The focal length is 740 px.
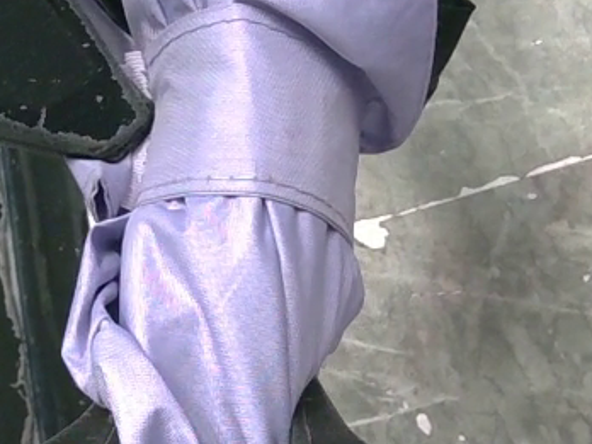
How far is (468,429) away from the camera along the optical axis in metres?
0.282

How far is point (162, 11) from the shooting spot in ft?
0.391

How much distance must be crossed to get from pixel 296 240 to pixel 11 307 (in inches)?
12.52

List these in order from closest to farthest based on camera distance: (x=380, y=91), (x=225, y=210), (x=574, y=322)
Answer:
(x=225, y=210) < (x=380, y=91) < (x=574, y=322)

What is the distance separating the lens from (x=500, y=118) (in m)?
0.296

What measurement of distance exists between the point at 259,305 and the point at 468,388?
0.660ft

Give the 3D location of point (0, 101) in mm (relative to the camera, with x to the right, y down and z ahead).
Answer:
(-45, -18, 112)

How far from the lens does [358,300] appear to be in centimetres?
12.6

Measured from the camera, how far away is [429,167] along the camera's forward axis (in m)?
0.305

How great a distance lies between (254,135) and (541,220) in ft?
0.653

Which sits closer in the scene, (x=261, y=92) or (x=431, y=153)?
(x=261, y=92)

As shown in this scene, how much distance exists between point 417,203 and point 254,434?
21.7cm

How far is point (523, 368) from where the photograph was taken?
0.911ft

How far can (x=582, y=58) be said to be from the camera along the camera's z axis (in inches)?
11.28

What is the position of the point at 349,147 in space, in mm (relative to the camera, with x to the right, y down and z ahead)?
(9, -12, 124)

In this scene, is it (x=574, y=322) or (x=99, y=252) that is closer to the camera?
(x=99, y=252)

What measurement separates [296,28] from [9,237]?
0.319m

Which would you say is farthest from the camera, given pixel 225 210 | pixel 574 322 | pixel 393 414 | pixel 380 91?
pixel 393 414

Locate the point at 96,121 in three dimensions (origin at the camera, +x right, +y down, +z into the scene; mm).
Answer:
(-33, -16, 120)

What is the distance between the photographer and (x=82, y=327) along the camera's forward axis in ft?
0.363

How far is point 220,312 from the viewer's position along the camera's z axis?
0.103 meters

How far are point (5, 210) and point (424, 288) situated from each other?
0.770 feet
